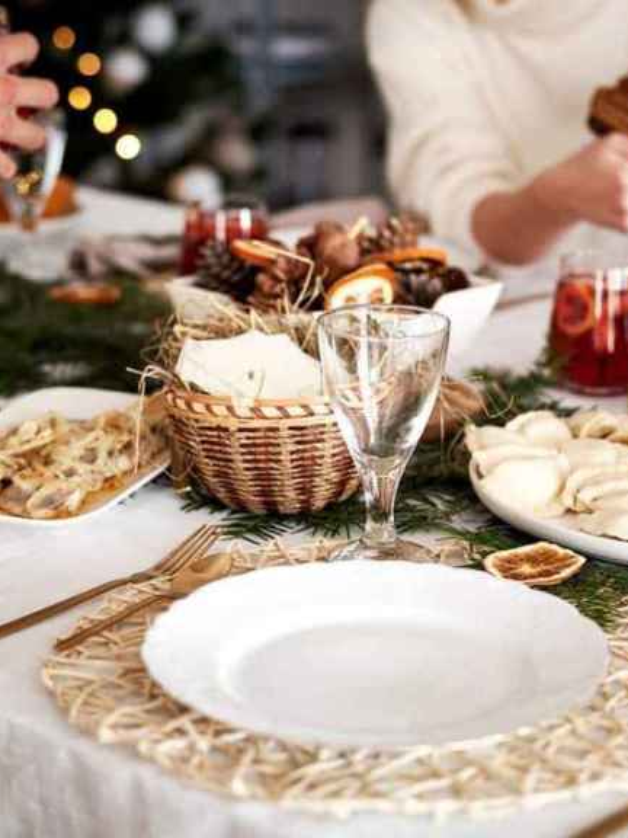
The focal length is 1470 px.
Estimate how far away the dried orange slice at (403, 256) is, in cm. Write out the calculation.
Edge pixels: (368, 257), (448, 255)
Real size ~ 7.3 cm
Size in pixels = sqrt((448 - 368)**2 + (257 - 255)**2) = 80 px
Distance = focal length * real size / size in pixels = 1470 * 7.3 / 80 = 134.1 cm
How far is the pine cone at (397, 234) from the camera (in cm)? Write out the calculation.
Edge pixels: (358, 241), (427, 227)
Real size ~ 6.6 cm
Size in pixels = sqrt((427 - 358)**2 + (241 - 227)**2) = 70 px
Distance = focal length * real size / size in pixels = 1470 * 6.6 / 70 = 138.6 cm
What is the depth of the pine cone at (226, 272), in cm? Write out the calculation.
Edge pixels: (199, 262), (257, 286)
Real size ~ 5.7 cm
Size in pixels = sqrt((257 - 199)**2 + (286 - 262)**2) = 63 px
Distance = focal length * real size / size in pixels = 1470 * 5.7 / 63 = 133.0 cm
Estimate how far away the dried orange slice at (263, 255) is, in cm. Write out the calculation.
Edge pixels: (231, 253), (305, 259)
Real size ~ 6.6 cm
Size in pixels = sqrt((305 - 231)**2 + (259 - 253)**2) = 74 px
Distance = focal length * real size / size in pixels = 1470 * 6.6 / 74 = 131.1 cm
